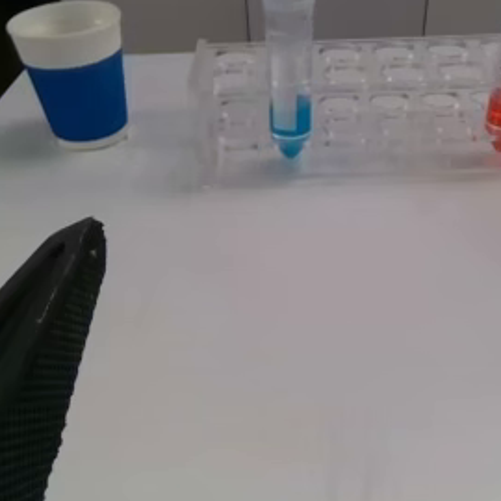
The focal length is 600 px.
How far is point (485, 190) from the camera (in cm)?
40.2
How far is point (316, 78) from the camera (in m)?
0.398
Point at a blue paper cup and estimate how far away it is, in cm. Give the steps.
Pixel: (75, 78)
Opposite edges: (62, 3), (73, 147)
Span in the image = √((73 − 62)² + (147 − 3)²) = 144 px
Real span ≈ 10.8 cm
Depth = focal length × real span / span in the image = 600 × 10.8 / 144 = 45.0 cm
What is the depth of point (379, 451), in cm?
25.6
